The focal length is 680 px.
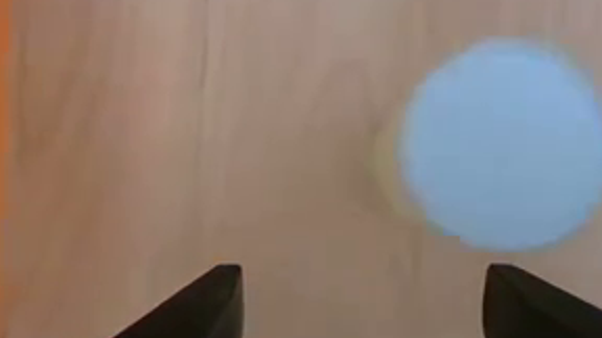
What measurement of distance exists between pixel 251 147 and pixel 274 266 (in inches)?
1.04

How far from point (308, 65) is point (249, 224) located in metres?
0.04

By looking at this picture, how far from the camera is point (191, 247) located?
0.482ft

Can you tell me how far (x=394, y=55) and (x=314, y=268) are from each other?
0.05 meters

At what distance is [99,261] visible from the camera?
0.15 metres

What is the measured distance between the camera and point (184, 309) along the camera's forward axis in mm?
86

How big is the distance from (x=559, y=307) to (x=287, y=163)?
7.3cm

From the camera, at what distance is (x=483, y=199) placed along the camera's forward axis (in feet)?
0.28

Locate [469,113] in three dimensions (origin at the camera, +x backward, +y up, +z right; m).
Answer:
(-0.086, 0.007, 0.021)

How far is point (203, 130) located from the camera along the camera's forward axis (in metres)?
0.15

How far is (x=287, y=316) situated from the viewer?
147mm

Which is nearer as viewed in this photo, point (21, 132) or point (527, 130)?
point (527, 130)

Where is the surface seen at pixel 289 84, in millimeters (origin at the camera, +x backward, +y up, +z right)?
(-148, 18, -3)

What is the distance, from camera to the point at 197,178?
0.483 feet

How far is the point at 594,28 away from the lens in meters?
0.15

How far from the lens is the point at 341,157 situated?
148mm

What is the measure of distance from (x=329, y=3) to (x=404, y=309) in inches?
2.72

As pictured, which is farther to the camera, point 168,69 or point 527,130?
point 168,69

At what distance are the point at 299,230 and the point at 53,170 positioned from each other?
5.5cm

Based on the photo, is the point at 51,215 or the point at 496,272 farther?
the point at 51,215

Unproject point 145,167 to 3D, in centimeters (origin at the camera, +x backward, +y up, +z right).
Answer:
(-14.7, 0.0, -3.4)
